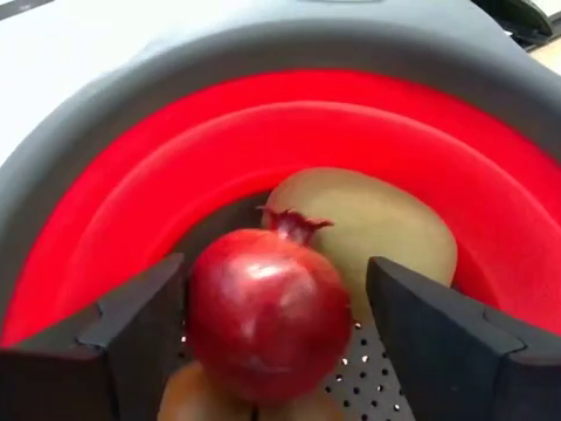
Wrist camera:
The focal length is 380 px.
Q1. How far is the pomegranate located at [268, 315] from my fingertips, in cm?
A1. That's about 2.3 centimetres.

